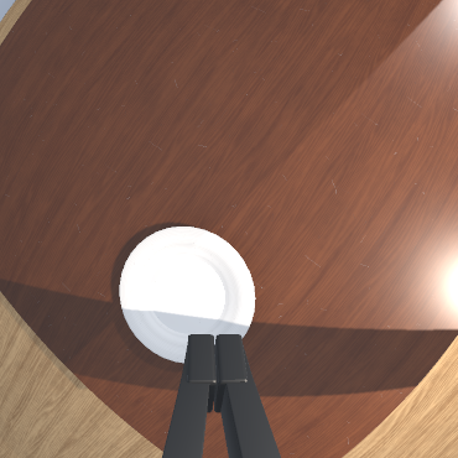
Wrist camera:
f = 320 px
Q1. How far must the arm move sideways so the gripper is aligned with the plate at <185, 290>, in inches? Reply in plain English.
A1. Best guess: 0.8 in to the left.

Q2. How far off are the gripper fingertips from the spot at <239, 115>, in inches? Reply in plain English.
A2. Looks like 14.7 in.

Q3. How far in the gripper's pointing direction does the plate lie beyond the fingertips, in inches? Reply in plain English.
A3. Close to 10.3 in.

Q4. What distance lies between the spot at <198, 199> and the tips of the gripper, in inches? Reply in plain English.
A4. 13.1 in from the fingertips.

